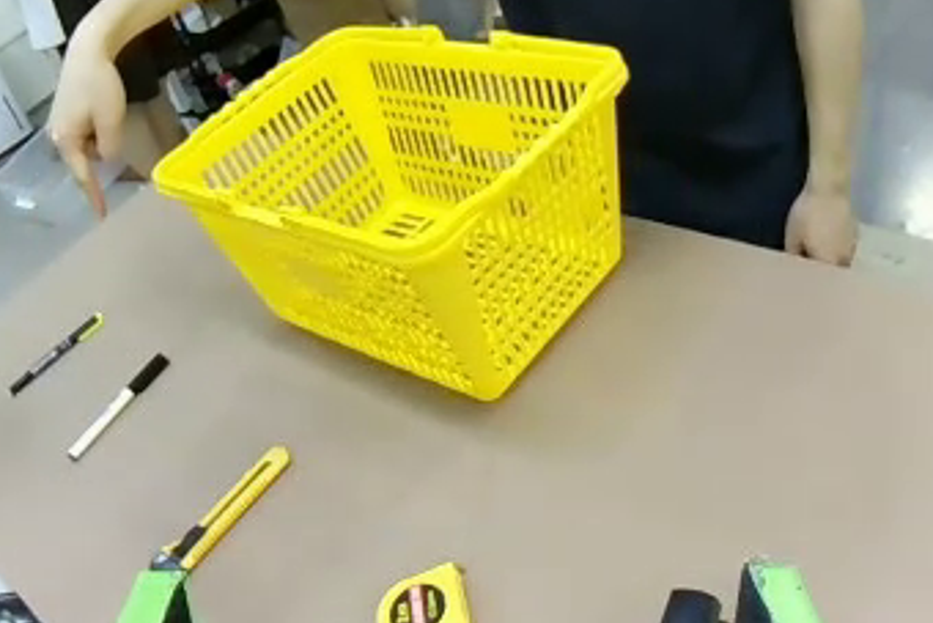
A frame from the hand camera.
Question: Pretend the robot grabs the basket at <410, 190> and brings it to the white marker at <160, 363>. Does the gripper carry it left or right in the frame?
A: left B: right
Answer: A

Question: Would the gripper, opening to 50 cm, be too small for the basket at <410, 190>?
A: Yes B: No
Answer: B

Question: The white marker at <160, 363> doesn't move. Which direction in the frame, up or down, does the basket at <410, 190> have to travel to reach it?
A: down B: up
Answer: A

